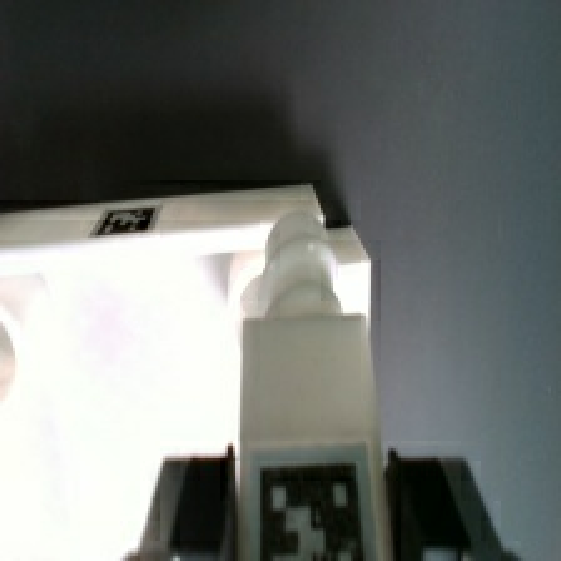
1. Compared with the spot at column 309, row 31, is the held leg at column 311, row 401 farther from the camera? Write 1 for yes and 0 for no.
0
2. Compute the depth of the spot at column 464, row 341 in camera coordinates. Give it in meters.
0.215
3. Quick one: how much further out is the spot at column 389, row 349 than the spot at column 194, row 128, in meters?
0.033
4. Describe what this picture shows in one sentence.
A white post-like part with a rounded, ridged end and a black-and-white square marker sits between dark gripper fingers, above the corner of a brightly lit white panel on a dark grey surface.
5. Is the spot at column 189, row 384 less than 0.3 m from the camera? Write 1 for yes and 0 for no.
1
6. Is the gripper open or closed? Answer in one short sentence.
It looks closed around the white part.
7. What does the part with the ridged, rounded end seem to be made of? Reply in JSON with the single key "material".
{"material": "plastic"}
